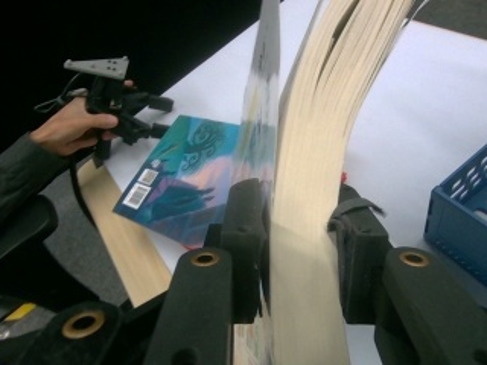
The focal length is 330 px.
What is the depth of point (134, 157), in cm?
54.2
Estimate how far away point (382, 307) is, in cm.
7.4
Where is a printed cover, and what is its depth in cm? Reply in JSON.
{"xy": [172, 201], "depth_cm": 40.0}
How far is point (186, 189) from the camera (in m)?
0.404
